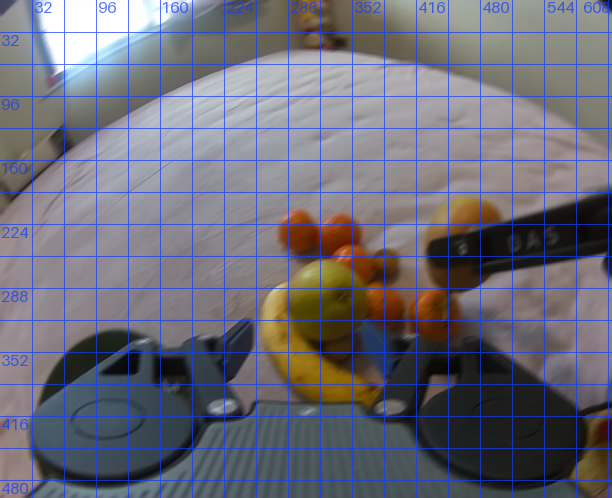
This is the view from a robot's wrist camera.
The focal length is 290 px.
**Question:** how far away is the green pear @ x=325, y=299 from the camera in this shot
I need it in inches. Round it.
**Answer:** 8 inches

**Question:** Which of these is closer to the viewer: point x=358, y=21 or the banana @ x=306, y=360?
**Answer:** The banana @ x=306, y=360

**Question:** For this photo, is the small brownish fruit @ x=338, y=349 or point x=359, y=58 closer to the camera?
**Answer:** The small brownish fruit @ x=338, y=349

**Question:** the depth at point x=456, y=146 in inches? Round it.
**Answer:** 16 inches

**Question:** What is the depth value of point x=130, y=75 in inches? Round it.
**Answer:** 56 inches

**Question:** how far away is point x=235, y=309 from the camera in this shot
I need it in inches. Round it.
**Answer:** 11 inches

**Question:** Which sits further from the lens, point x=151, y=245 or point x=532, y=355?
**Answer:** Point x=151, y=245

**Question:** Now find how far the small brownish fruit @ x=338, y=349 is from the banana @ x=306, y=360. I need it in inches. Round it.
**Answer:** 1 inch

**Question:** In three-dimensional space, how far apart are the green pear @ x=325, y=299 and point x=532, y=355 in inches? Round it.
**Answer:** 8 inches

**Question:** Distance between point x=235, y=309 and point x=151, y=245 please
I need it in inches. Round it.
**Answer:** 8 inches

